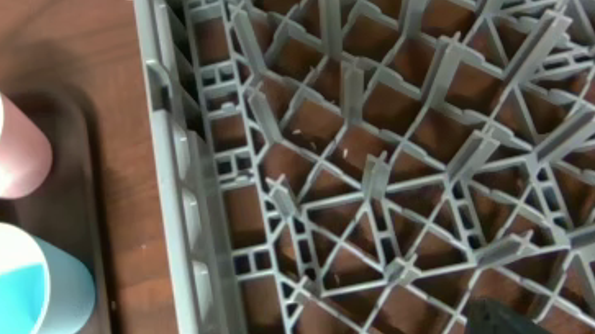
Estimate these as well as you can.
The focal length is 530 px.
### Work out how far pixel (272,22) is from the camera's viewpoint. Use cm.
38.2

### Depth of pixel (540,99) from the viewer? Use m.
0.350

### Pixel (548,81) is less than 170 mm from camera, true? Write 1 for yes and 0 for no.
0

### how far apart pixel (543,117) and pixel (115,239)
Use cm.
29.1

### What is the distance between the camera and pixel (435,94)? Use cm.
33.6

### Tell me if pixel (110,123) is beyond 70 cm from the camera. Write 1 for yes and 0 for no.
0

